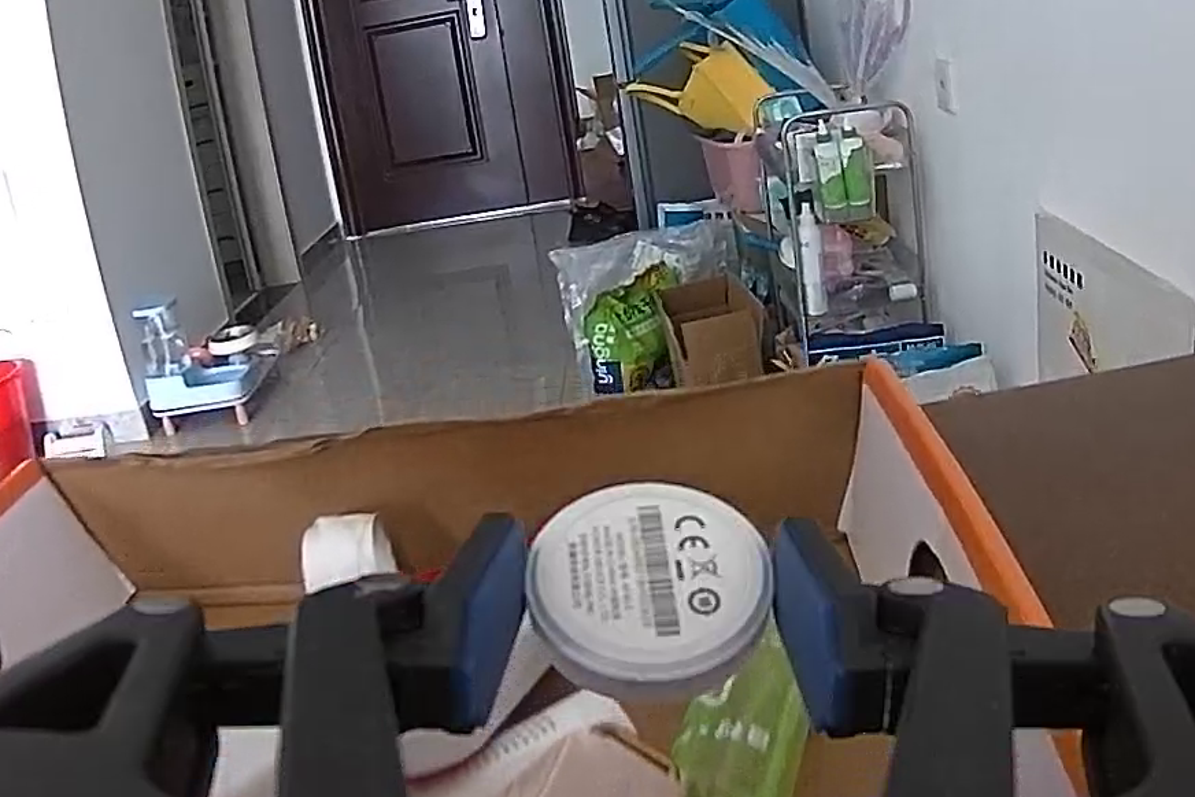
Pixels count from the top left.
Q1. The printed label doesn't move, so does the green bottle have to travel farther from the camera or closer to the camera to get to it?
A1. Closer

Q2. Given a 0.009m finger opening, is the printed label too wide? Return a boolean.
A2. True

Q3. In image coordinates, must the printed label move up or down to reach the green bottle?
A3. Down

